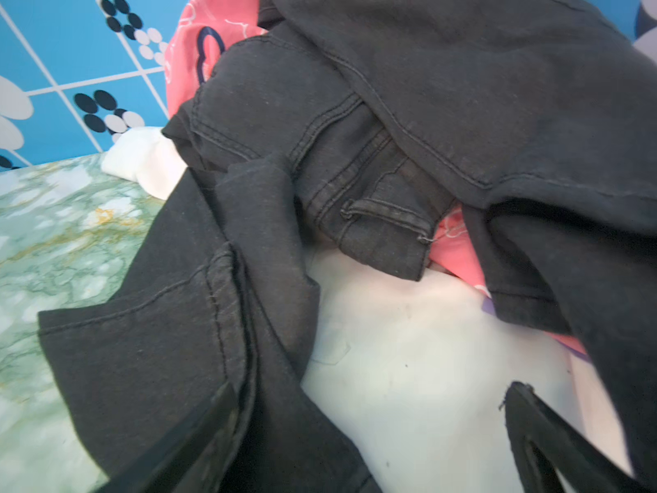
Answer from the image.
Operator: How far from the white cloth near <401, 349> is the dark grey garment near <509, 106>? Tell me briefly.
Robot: Approximately 15 cm.
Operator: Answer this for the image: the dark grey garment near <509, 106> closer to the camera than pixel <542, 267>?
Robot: No.
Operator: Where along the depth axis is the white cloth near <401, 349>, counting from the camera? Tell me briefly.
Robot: Roughly 16 cm.
